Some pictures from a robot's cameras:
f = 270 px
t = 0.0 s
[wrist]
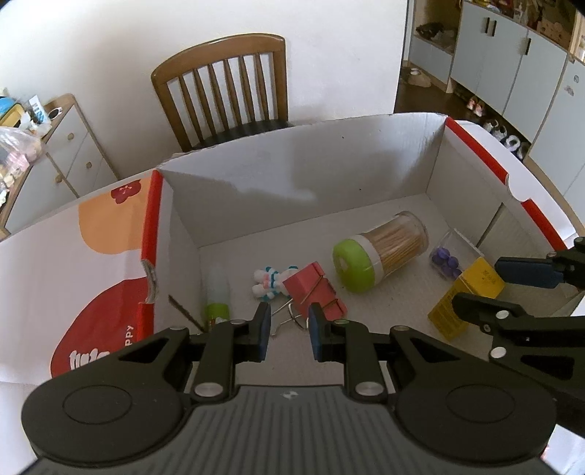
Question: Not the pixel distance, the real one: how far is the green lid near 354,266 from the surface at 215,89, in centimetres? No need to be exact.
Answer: roughly 90 cm

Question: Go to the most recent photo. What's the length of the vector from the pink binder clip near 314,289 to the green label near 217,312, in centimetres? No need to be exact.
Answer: roughly 8 cm

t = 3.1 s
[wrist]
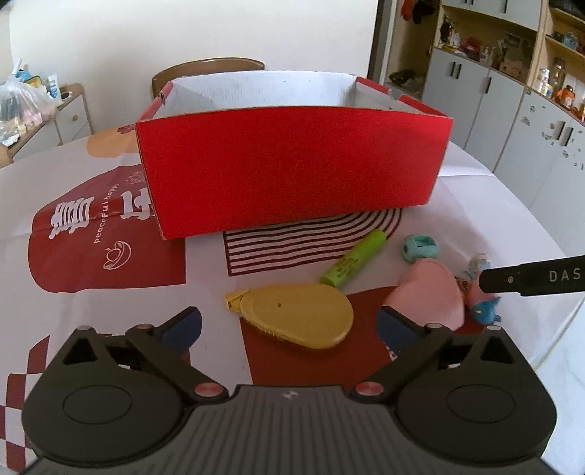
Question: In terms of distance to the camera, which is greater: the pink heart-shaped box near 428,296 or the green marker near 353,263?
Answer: the green marker

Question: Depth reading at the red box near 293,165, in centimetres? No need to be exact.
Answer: roughly 20 cm

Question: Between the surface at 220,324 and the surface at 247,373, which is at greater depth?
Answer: the surface at 220,324

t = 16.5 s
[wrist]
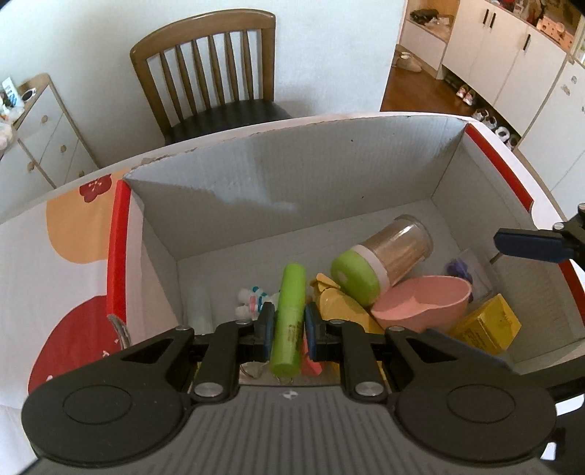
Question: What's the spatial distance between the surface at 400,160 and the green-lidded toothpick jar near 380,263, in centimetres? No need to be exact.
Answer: roughly 9 cm

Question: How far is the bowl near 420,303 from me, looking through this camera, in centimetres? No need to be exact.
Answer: roughly 18 cm

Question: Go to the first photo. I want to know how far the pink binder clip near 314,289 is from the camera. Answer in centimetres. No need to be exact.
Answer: roughly 21 cm

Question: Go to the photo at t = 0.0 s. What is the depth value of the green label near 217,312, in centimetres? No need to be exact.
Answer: roughly 22 cm

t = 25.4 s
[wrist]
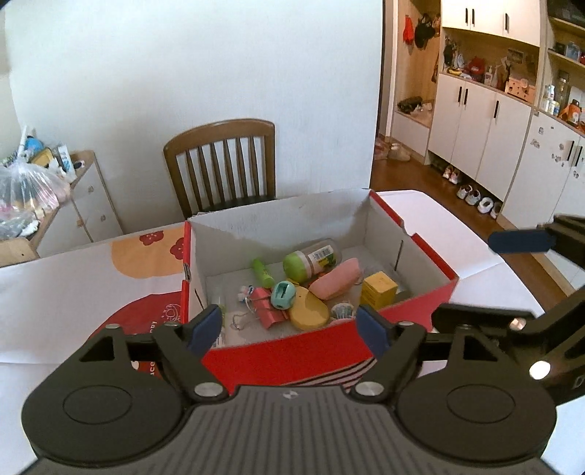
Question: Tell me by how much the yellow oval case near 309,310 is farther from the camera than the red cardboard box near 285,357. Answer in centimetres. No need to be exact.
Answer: roughly 10 cm

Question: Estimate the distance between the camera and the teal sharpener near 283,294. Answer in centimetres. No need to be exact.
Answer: roughly 34 cm

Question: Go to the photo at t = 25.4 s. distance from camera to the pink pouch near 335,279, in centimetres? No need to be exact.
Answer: roughly 34 cm

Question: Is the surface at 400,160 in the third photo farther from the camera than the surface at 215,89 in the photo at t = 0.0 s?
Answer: no

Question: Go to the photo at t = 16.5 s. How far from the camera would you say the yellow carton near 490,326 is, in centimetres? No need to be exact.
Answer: roughly 13 cm

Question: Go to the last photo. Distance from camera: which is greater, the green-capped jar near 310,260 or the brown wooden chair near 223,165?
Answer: the brown wooden chair

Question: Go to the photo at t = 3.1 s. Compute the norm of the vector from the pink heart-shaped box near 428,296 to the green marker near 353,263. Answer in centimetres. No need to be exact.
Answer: roughly 7 cm

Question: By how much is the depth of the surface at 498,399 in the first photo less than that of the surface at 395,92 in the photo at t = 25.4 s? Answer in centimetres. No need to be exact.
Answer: 245 cm

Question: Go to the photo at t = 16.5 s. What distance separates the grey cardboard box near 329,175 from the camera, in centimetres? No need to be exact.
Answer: roughly 21 cm

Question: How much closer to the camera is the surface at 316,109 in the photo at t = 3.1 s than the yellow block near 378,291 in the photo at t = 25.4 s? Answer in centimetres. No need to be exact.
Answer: 11 cm

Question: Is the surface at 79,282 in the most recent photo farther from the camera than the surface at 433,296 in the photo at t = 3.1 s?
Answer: yes

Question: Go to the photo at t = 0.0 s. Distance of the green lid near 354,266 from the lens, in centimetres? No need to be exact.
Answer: roughly 21 cm

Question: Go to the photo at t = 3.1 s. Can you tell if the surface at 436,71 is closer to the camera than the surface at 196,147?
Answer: no

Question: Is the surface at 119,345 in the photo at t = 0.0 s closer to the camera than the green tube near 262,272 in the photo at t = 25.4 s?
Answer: yes

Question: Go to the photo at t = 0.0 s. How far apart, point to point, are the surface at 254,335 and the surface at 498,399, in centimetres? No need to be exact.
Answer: roughly 8 cm

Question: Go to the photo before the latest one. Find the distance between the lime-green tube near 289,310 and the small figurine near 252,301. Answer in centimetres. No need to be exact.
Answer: roughly 6 cm

